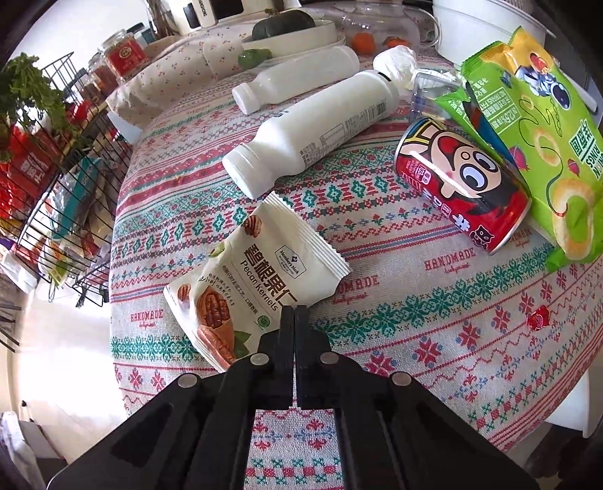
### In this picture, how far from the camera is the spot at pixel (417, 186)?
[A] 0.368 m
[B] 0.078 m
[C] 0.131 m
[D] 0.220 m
C

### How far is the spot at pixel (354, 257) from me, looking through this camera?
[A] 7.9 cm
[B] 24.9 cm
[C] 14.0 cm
C

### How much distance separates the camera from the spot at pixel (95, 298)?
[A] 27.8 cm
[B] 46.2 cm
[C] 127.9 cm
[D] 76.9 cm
B

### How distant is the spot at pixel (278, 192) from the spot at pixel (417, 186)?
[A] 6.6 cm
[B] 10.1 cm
B

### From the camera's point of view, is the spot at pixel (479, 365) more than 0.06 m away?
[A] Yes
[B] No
A

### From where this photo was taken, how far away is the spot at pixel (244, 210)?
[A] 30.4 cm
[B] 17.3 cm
B

